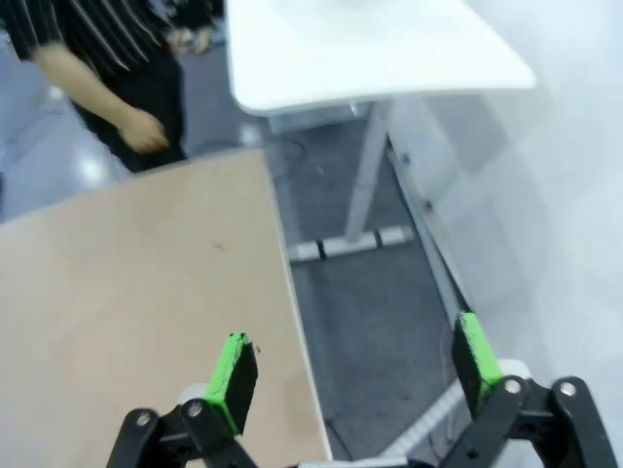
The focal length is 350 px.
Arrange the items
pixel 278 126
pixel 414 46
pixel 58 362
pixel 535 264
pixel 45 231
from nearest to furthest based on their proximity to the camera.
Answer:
1. pixel 58 362
2. pixel 45 231
3. pixel 414 46
4. pixel 535 264
5. pixel 278 126

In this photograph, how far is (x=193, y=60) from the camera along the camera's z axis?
1.81 metres

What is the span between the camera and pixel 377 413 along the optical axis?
1.00 meters

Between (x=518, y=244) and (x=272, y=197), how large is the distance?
621 millimetres

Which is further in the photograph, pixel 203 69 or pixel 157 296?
pixel 203 69

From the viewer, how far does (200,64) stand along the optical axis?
179.0cm

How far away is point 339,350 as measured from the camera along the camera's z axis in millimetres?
1092

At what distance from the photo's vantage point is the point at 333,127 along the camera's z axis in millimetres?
1519

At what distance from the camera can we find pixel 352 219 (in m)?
1.08

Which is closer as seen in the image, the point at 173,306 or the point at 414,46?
the point at 173,306

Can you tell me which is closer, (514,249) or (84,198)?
(84,198)

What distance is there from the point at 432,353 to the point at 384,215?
0.53 m

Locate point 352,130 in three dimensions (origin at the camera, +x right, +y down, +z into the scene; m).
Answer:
(0.207, -0.505, 1.506)

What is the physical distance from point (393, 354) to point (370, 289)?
9.25 inches

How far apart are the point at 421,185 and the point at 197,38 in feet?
4.92

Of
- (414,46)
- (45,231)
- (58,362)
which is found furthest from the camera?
(414,46)

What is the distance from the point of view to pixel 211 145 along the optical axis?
148.8 centimetres

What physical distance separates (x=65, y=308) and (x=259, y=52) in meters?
0.51

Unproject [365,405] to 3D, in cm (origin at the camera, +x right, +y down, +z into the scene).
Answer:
(18.4, 49.5, 101.3)

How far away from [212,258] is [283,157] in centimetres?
110.6

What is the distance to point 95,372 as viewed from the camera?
345 millimetres

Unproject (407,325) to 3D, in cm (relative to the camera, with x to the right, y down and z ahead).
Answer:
(33.4, 26.4, 111.9)

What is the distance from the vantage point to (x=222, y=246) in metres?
0.41
